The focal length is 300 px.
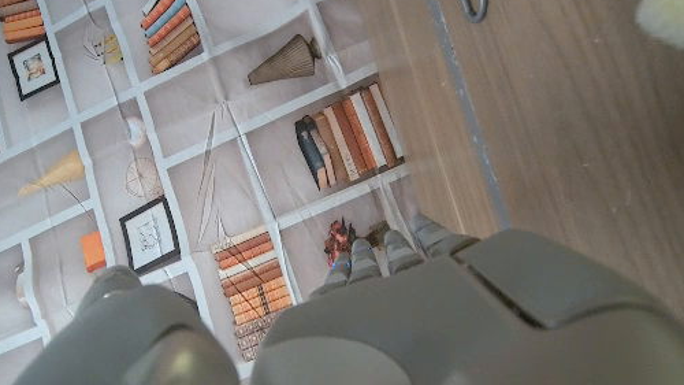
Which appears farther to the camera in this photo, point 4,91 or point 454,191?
point 4,91

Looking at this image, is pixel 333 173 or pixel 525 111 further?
pixel 333 173

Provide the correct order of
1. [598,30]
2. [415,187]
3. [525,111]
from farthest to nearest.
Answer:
[415,187] → [525,111] → [598,30]

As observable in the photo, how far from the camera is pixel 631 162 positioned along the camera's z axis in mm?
135

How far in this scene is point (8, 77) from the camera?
1.885 feet

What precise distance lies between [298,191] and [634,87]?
16.97 inches

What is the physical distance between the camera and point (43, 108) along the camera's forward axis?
0.560 m

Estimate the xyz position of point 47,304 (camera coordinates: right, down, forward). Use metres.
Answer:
(-0.535, 0.187, 0.503)

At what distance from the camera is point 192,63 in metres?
0.552

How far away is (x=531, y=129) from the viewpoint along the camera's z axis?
7.45 inches

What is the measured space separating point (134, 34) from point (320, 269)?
548 millimetres

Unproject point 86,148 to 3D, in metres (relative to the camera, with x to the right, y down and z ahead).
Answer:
(-0.487, -0.077, 0.542)

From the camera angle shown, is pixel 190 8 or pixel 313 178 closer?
pixel 313 178

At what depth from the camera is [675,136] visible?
117mm

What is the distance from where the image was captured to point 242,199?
20.26 inches

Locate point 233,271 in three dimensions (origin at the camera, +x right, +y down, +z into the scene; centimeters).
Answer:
(-18.6, 12.4, 49.8)

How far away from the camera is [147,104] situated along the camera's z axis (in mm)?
547

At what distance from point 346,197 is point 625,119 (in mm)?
395

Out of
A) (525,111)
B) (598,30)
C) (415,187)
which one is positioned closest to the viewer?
(598,30)

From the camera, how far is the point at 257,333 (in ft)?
1.586

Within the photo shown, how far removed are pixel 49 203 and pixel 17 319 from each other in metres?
0.201

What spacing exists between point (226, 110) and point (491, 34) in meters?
0.455
